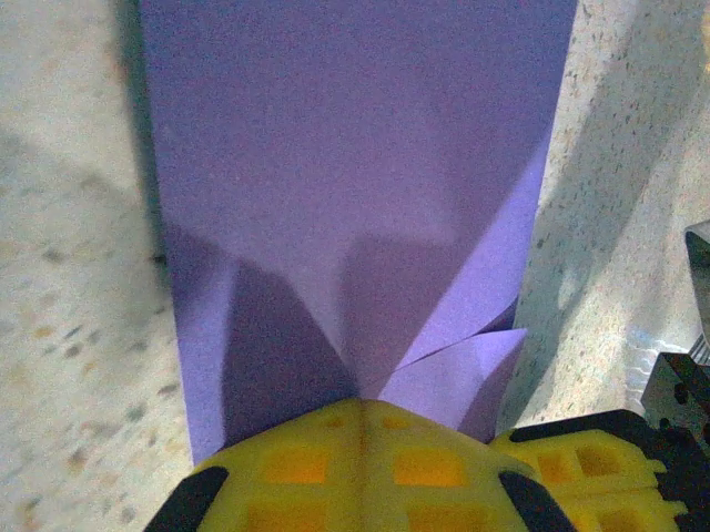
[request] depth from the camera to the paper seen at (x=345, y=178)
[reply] 7.4cm
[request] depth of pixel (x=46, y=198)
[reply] 4.7cm
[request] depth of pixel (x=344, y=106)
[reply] 7.0cm
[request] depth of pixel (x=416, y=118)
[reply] 8.2cm
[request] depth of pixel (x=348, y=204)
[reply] 7.6cm
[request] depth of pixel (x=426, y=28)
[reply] 7.7cm
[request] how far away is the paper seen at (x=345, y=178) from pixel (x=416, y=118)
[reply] 2.0cm
